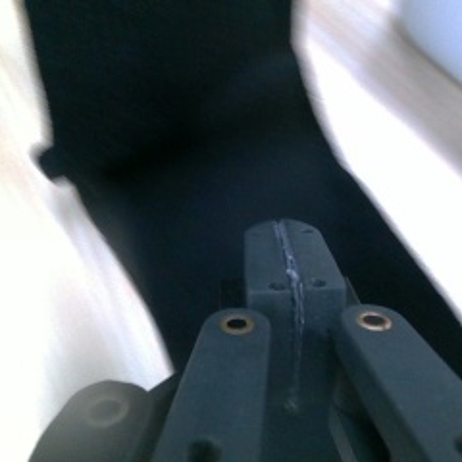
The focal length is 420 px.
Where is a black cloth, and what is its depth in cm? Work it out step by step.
Position in the image: (189, 149)
Endpoints: (125, 267), (332, 155)
Apparent span = √((332 - 125)² + (267 - 155)²) = 235 px
True span ≈ 8.4 cm
Depth = focal length × true span / apparent span = 420 × 8.4 / 235 = 15.0 cm
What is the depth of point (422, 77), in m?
0.17
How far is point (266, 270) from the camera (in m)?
0.07
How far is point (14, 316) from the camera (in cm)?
14.7
